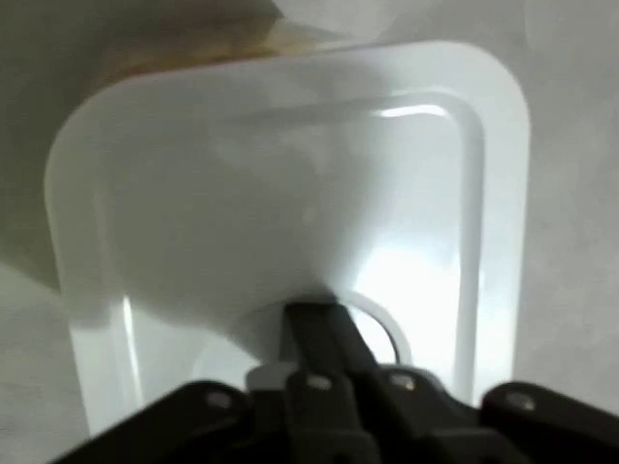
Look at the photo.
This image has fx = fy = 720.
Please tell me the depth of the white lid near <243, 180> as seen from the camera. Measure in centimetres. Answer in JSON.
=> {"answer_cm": 15.8}
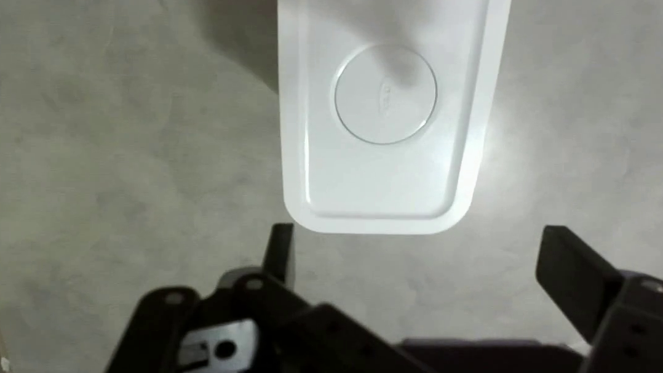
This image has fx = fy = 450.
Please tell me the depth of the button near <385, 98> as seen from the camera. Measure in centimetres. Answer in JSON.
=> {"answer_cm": 22.5}
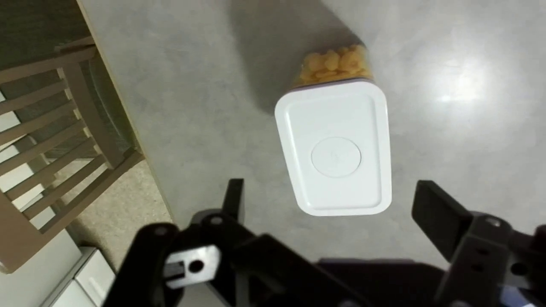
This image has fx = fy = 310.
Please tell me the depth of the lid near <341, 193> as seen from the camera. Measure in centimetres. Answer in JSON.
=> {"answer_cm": 34.8}
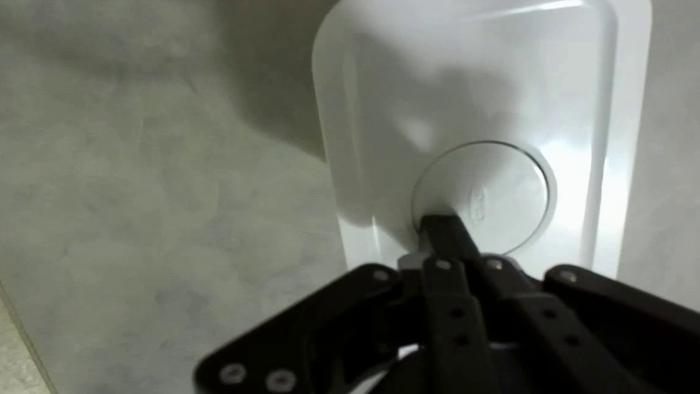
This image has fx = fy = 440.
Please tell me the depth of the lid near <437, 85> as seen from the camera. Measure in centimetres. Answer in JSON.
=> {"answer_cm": 14.7}
